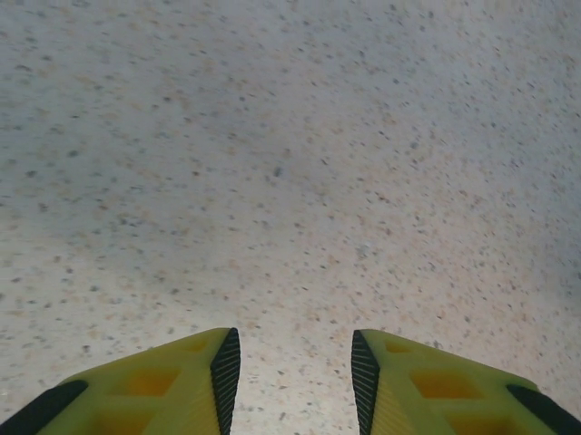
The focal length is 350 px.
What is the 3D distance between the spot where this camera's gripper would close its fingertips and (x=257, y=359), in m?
0.094

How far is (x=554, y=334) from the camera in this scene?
0.761 ft

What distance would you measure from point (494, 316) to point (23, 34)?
29.2cm

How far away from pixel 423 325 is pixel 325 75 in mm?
154

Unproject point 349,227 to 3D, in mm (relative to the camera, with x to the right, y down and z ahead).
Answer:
(33, 6, 195)

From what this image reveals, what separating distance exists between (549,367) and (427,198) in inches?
5.63

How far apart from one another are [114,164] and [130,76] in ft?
0.141

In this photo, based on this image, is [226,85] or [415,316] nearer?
[226,85]

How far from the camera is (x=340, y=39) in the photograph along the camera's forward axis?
0.200 metres

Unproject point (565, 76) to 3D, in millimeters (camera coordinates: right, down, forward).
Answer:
(194, -99, 247)

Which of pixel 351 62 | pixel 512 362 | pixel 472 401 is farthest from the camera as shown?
pixel 512 362

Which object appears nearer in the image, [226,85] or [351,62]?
[226,85]

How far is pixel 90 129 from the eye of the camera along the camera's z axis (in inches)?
6.35

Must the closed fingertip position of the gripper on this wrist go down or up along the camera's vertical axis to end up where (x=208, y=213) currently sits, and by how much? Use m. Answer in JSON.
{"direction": "up", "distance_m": 0.036}

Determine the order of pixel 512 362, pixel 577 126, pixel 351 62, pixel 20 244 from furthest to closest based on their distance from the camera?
pixel 577 126, pixel 512 362, pixel 351 62, pixel 20 244

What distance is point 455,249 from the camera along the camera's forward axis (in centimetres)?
21.3

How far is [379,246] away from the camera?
7.85 inches

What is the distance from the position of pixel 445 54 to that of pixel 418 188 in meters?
0.088

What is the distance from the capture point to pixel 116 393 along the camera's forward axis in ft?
0.198

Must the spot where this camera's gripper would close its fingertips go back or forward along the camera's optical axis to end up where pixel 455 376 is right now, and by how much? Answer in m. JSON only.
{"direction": "back", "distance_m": 0.026}

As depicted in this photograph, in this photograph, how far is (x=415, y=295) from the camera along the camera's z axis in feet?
0.670

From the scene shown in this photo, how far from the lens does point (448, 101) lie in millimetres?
218

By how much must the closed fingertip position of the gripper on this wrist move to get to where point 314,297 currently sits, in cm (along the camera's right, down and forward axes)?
(1.1, 0.8, 9.4)

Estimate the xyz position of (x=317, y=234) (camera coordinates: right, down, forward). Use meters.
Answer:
(0.014, 0.009, 0.189)

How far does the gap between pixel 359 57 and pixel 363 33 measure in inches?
0.61

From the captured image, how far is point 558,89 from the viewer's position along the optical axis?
244mm

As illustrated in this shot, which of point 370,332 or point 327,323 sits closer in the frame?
point 370,332
